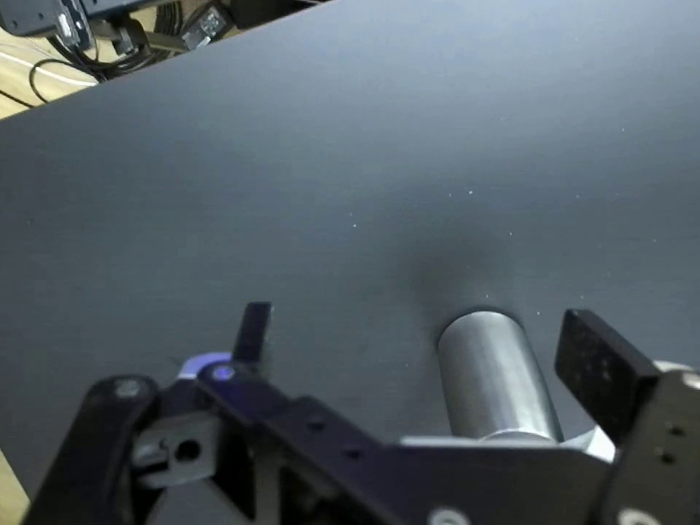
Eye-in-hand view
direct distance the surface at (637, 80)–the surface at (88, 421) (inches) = 21
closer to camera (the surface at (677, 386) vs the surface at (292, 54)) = surface at (677, 386)
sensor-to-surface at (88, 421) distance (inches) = 4
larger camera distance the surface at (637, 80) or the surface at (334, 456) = surface at (637, 80)
